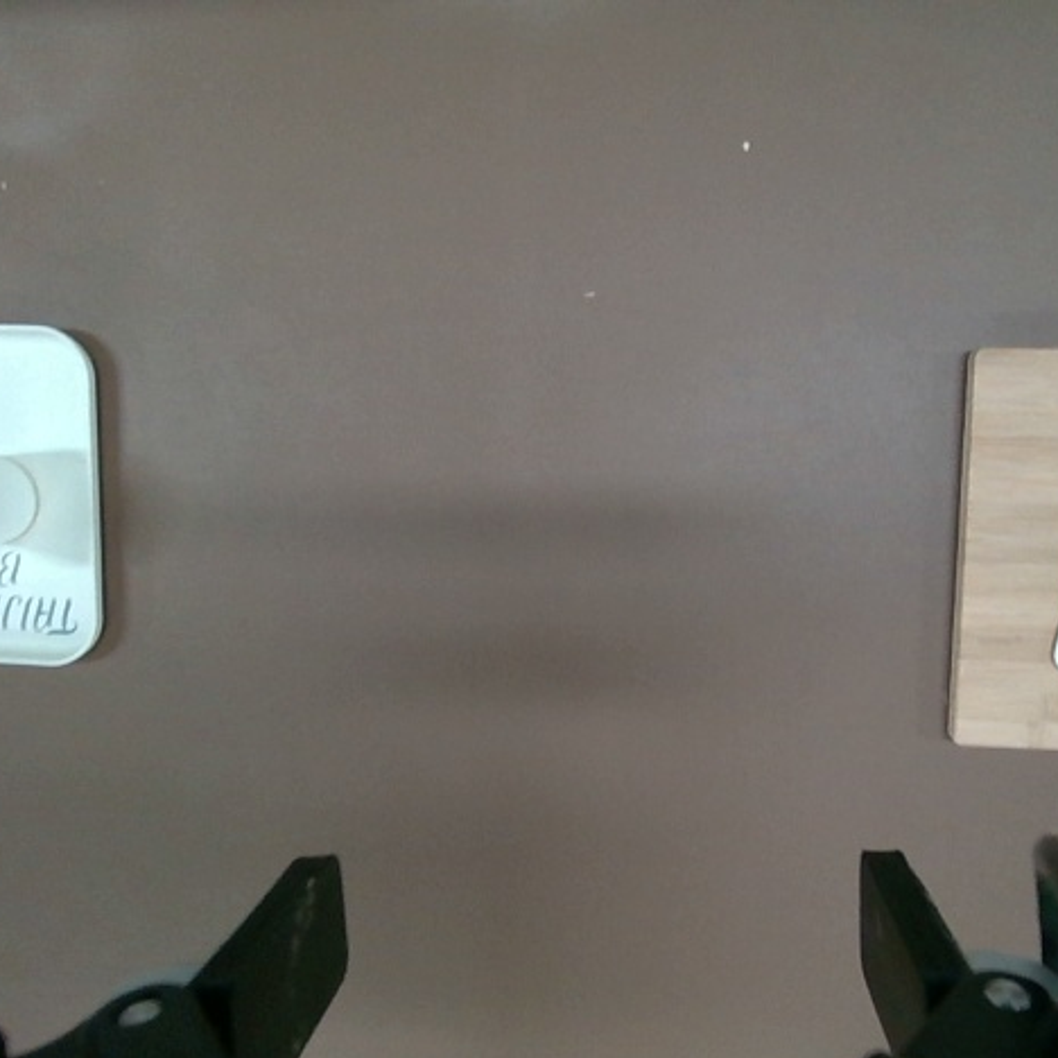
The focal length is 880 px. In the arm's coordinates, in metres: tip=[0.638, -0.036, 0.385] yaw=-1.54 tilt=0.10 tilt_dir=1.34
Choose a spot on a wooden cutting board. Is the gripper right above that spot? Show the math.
Wooden cutting board: pixel (1016, 568)
Where the gripper would land: (693, 586)
Gap right in the picture ≈ 0.192 m
Gap up in the picture ≈ 0.012 m
Picture right, in the arm's axes = (cos(yaw), sin(yaw)) = (cos(-1.54), sin(-1.54)) = (0.031, -1.000)
Picture up, in the arm's axes = (-sin(yaw), cos(yaw)) = (1.000, 0.031)
Move = gap right × picture right + gap up × picture up = 0.192 × (0.031, -1.000) + 0.012 × (1.000, 0.031) = (0.018, -0.192) m
Target = tip + move = (0.638, -0.036) + (0.018, -0.192) = (0.656, -0.228) m
Distance to move = √(0.018² + (-0.192)²) = 0.193 m
Lined up (within 0.02 m)? 0.193 ≥ 0.02, so no
